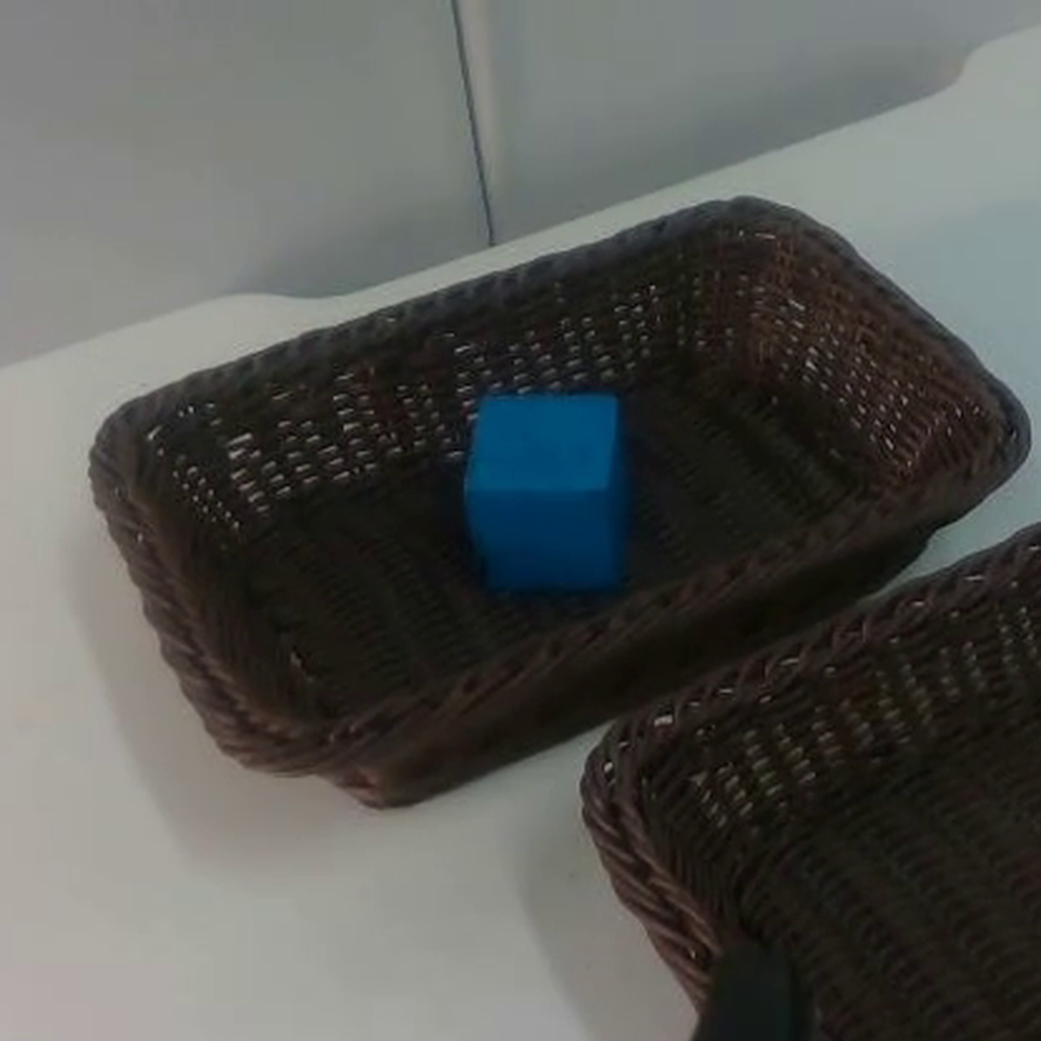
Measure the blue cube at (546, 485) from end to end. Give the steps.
Actual span ≈ 6.8 cm
Endpoints: (546, 397), (546, 590)
Apparent span = 590 − 397 = 193 px
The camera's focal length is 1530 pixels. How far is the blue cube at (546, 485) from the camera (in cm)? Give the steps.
Depth = focal length × actual span ÷ apparent span = 1530 × 6.8 ÷ 193 = 53.9 cm
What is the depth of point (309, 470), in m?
0.581
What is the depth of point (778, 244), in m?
0.619
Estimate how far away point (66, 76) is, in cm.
61.3
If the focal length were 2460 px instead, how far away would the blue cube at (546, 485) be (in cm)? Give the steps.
Depth = focal length × actual span ÷ apparent span = 2460 × 6.8 ÷ 193 = 86.7 cm
